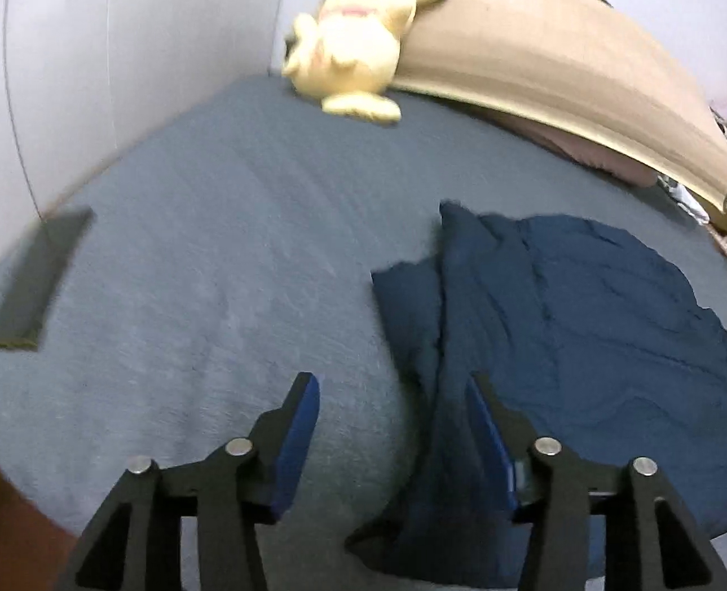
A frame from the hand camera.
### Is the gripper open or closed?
The gripper is open.

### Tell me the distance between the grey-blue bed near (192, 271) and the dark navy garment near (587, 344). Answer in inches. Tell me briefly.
roughly 11.6in

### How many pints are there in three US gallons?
There are 24 pints in three US gallons.

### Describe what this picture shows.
A two-fingered gripper is held over a grey-blue bed with a dark navy piece of clothing or cloth on it, with a yellow soft toy and a large beige cushioned shape at the far side.

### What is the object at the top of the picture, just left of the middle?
It is a yellow plush toy.

